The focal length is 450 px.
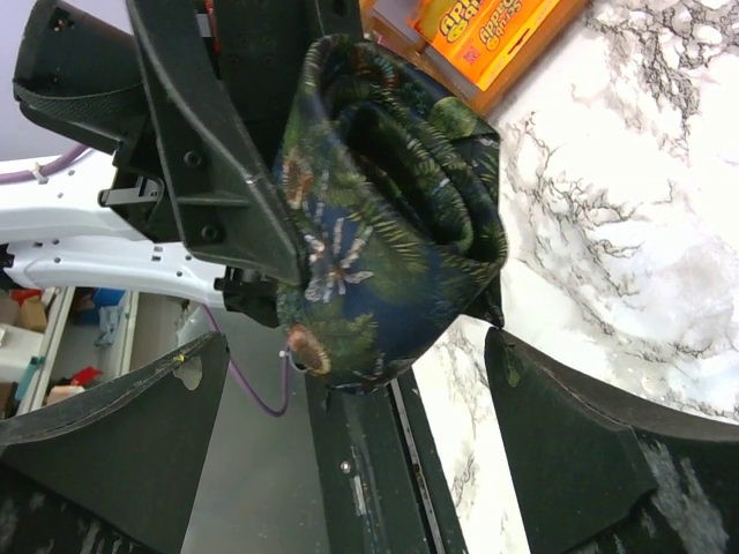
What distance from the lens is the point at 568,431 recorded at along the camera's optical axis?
8.9 cm

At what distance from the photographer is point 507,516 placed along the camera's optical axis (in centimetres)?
32.0

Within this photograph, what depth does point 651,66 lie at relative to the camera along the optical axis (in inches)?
13.21

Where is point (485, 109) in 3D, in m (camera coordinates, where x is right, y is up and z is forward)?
(0.108, 0.163, 0.432)

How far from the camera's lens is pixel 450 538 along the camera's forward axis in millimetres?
350

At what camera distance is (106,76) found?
0.735 ft

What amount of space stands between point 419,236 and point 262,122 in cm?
12.8

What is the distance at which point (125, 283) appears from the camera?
44.0 cm

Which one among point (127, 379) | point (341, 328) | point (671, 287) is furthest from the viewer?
point (671, 287)

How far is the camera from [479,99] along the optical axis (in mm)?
435

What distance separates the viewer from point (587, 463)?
0.08m

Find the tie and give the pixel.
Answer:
(393, 219)

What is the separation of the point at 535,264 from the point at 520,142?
12.3cm

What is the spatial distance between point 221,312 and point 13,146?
1.199 feet

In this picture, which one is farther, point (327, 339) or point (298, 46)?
point (298, 46)

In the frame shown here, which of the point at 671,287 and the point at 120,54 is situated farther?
the point at 671,287

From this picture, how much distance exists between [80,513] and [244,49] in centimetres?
17.3

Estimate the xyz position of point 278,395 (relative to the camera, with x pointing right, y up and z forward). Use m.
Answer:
(-0.125, -0.154, 0.602)
